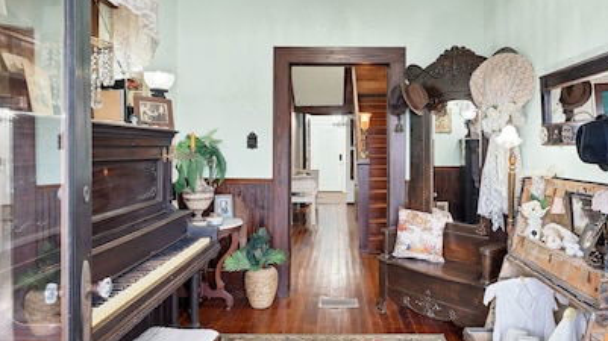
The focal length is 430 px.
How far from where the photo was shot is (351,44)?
411 cm

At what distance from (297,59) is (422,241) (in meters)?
2.05

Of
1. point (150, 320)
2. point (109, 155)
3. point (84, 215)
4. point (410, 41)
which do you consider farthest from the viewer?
point (410, 41)

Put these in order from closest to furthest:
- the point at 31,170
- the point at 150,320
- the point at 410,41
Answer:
the point at 31,170, the point at 150,320, the point at 410,41

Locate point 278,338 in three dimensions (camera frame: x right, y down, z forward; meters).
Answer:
(-0.18, 1.23, 3.17)

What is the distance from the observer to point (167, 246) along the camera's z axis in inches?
99.8

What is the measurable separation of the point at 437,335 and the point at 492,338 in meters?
0.58

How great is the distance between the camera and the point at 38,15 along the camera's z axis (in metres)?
1.36

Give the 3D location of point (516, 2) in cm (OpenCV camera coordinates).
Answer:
(167, -132, 325)

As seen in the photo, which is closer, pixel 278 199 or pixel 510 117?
pixel 510 117

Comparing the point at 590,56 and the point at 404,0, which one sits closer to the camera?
the point at 590,56

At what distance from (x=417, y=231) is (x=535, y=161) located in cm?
109

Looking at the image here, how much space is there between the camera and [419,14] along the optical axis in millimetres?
4071

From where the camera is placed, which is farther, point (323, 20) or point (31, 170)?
point (323, 20)

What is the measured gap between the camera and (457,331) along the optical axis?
10.4 ft

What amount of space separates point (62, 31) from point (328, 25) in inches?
129

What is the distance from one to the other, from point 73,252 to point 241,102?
322 centimetres

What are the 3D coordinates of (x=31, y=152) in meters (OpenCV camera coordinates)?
(-0.83, -0.06, 1.40)

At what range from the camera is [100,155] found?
79.5 inches

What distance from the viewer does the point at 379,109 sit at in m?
6.63

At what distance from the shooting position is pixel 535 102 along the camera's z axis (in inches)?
117

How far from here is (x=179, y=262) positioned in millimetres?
2358

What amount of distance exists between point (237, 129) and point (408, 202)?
1.80 m
